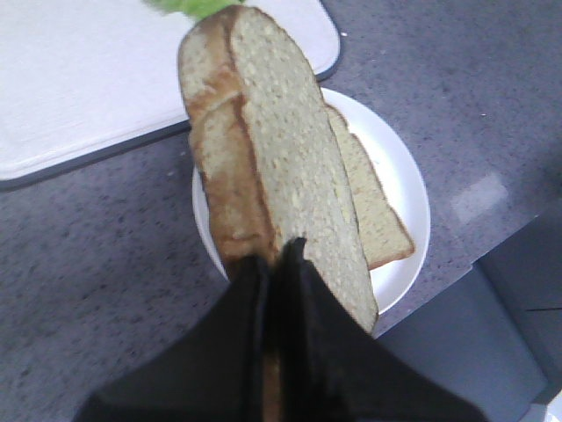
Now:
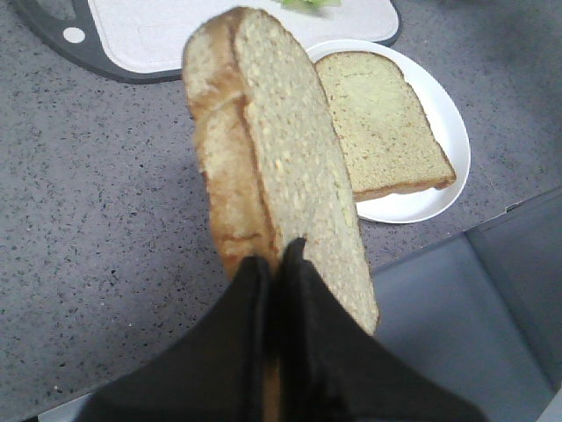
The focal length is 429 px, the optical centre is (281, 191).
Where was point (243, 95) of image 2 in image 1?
moved
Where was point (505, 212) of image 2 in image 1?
[470, 268]
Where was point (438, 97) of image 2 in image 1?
[391, 142]
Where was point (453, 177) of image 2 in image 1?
[411, 249]
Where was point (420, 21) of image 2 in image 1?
[366, 33]
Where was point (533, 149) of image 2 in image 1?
[499, 181]
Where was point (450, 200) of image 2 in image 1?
[412, 278]
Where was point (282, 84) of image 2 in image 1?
moved
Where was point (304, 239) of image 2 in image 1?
moved
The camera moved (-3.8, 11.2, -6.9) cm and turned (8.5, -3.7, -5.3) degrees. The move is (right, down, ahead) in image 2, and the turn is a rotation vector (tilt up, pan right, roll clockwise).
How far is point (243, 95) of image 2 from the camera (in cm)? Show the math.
Same point in image 1: it moved, so can't triangulate
Estimated depth ≈ 11.3 cm
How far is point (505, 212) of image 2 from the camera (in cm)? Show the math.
Same point in image 1: (470, 268)
Lens distortion: small
Corrected for the turn = (470, 268) rotated by (-8.5, 3.7, 5.3) degrees = (501, 360)
Parallax in y = 360 − 212 = 148 px
Pixels from centre = 360 − 191 = 169 px
Depth = (focal length × move down − pixels from centre × move ahead) / parallax = (429 × 11.2 − 169 × (-6.9)) / 148 = (4804.8 − (-1166.1)) / 148 = 5970.9 / 148 = 40.3 cm
